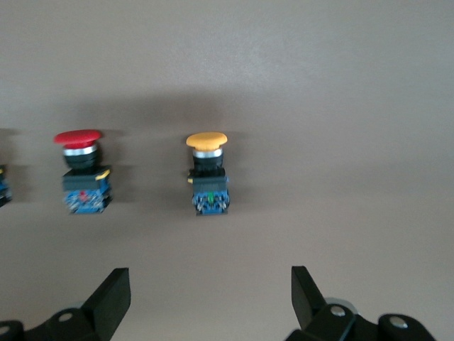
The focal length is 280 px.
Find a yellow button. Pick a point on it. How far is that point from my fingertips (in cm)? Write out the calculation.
Where the fingertips would meet: at (210, 271), depth ≈ 16.4 cm
Yellow button: at (210, 141), depth ≈ 26.0 cm
Ahead = object depth − fingertip depth = 26.0 − 16.4 = 9.6 cm
Right of the fingertips ≈ -0.7 cm
Down from the fingertips ≈ -8.8 cm
Distance = √(ahead² + right² + down²) = √(9.6² + (-0.7)² + (-8.8)²) = 13.0 cm
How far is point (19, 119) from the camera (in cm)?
27.0
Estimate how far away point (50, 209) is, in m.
0.299
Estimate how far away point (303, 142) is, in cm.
29.4
